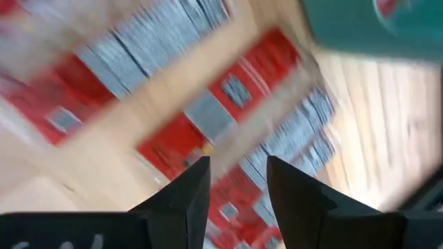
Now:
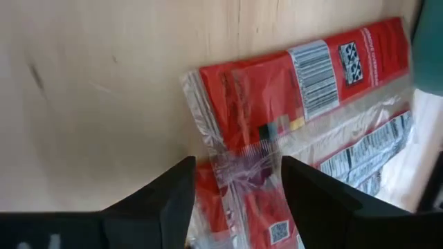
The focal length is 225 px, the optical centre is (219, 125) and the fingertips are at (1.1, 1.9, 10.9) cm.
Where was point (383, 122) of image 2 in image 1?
[290, 110]
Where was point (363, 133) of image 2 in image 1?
[270, 129]
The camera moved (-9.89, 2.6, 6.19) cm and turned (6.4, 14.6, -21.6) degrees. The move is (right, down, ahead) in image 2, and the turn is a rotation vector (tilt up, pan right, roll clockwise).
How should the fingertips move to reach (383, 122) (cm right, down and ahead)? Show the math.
Match in image 1: (290, 110)
Lens distortion: small
With the camera's turn undone = (290, 110) rotated by (-6.4, -14.6, 21.6) degrees = (228, 150)
Disparity in x = 228 - 383 = -155 px
Pixels from centre = 228 - 219 = 9 px
Depth = (focal length * move right - pixels from centre * move ahead) / disparity = (225 * (-9.89) - 9 * 6.19) / (-155) = (-2225.25 - 55.71) / (-155) = -2280.96 / (-155) = 14.7 cm
Right of the camera = (x - centre x) * depth / focal length = (383 - 219) * 14.7 / 225 = 10.7 cm
Down from the camera = (y - centre y) * depth / focal length = (122 - 125) * 14.7 / 225 = -0.2 cm
Offset = (right, down, depth) - fingertips = (10.7, -0.2, 14.7) - (1.1, 1.9, 10.9) = (9.6, -2.1, 3.8) cm
Between the fingers? no
